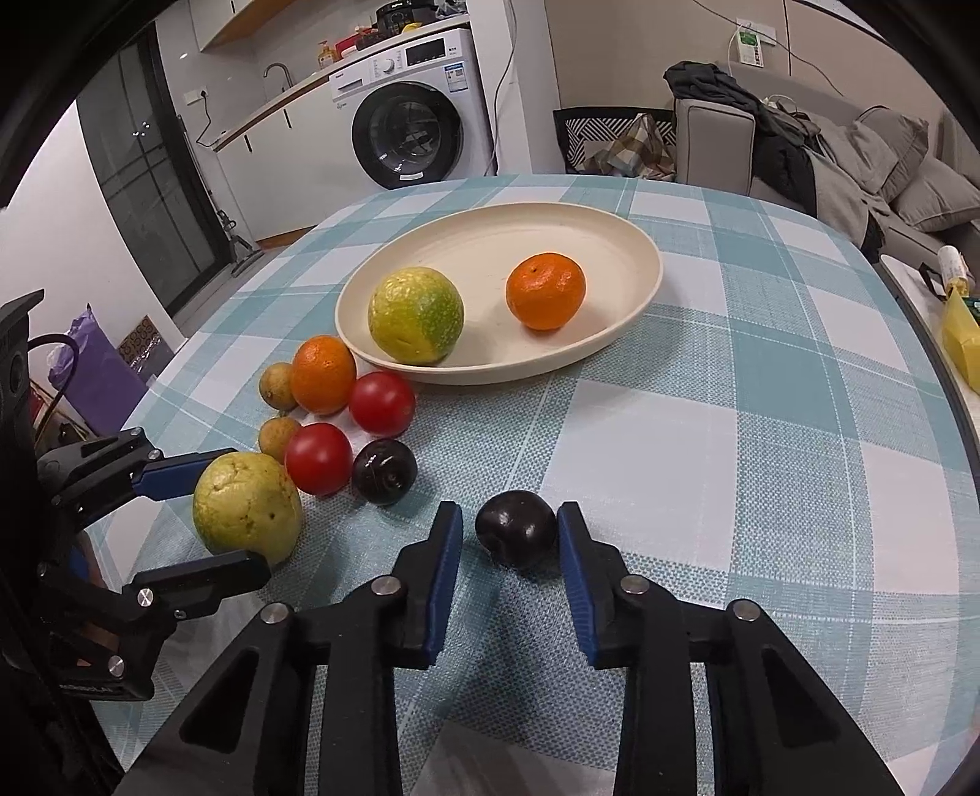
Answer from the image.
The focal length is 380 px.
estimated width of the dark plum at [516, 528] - 2.4 cm.
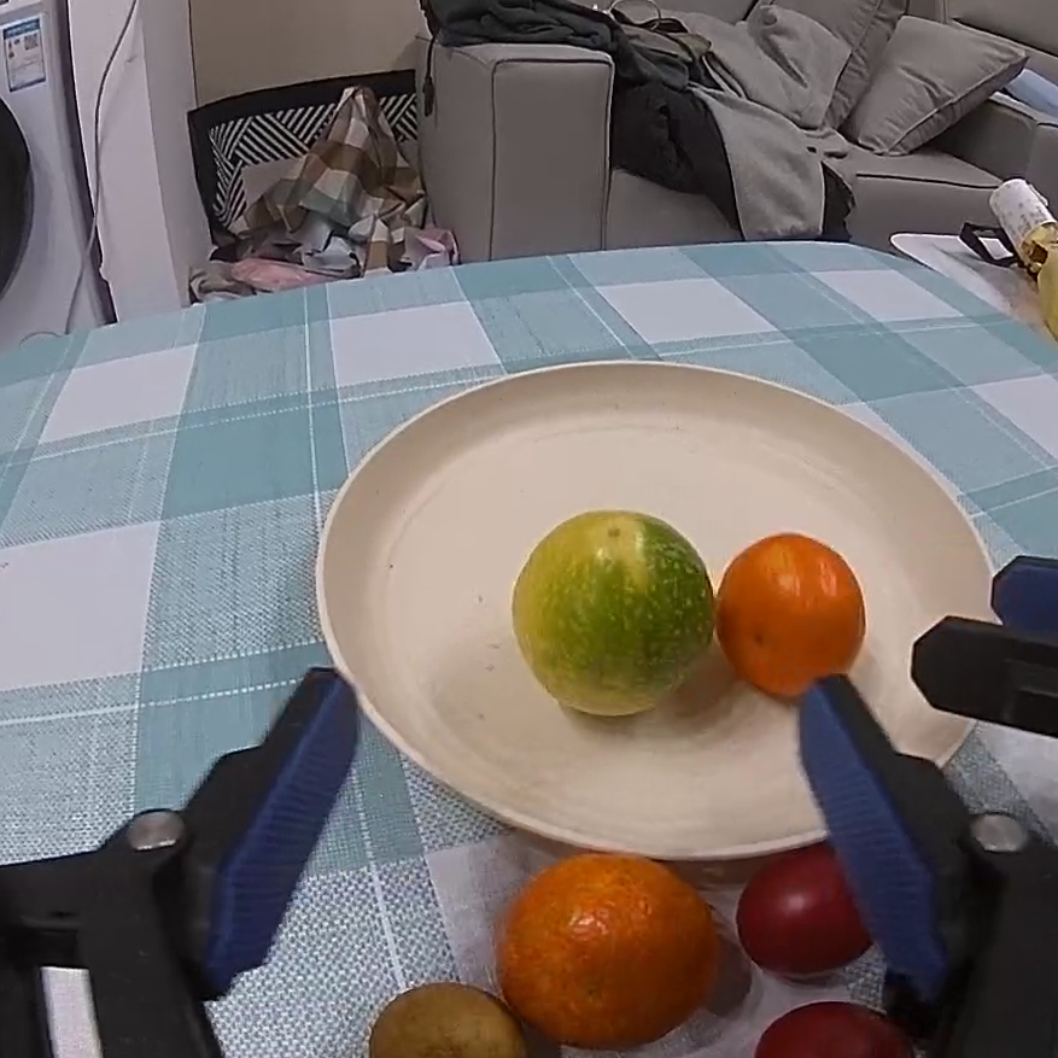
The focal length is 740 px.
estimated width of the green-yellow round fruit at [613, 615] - 4.7 cm.
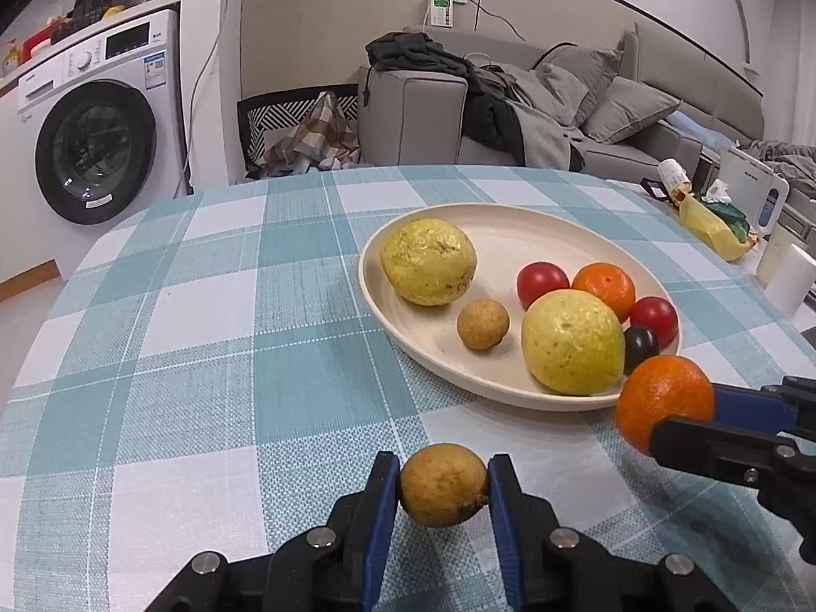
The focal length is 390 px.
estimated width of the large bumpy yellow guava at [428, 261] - 4.8 cm.
